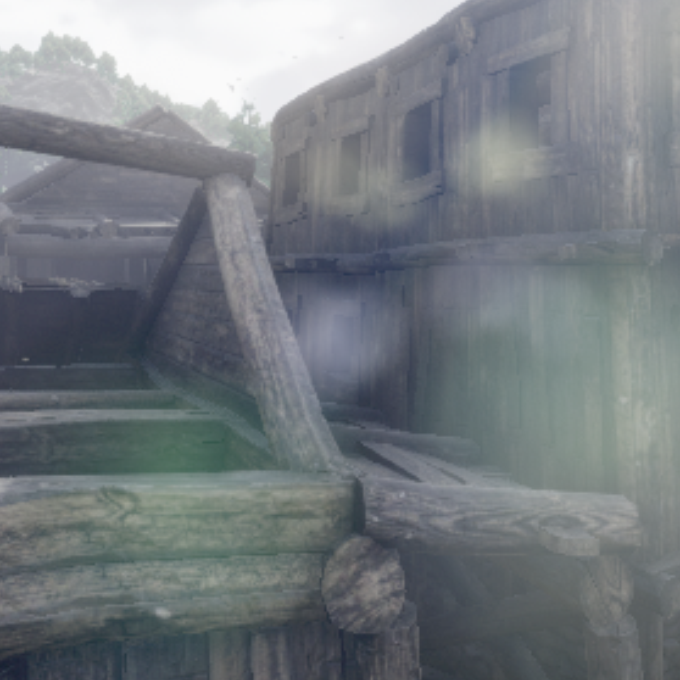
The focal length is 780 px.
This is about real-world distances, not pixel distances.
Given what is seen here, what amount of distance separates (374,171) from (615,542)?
21.8 feet

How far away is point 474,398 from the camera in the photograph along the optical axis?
8.80m

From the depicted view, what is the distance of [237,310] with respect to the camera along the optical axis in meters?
7.12

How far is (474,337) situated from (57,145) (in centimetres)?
502

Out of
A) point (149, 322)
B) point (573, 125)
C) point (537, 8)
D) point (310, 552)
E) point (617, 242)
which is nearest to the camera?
point (310, 552)

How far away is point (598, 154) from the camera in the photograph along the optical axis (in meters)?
6.86

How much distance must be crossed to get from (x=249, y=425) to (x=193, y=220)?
11.9 feet

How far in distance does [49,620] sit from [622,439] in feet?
15.1

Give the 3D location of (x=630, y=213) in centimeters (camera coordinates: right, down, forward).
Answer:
(261, -114, 664)

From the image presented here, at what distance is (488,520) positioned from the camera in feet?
18.0

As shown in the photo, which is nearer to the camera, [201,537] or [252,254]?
[201,537]

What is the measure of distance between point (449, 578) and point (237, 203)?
16.5ft

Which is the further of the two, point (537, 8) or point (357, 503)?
point (537, 8)

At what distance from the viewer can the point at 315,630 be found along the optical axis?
5.16m

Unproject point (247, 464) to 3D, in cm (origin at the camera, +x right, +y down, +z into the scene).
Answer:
(-69, 94, 652)

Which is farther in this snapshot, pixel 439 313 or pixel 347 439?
pixel 439 313

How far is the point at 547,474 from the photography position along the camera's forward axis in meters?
7.76

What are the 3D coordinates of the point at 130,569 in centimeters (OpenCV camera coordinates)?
(-113, 123, 472)

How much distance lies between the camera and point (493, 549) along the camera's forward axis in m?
5.56

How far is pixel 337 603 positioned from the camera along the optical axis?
505cm

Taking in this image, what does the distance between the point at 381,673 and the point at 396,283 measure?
590 cm

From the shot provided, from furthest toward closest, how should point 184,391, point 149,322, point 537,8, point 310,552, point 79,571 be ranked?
point 149,322, point 184,391, point 537,8, point 310,552, point 79,571

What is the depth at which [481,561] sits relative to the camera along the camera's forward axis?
1244cm
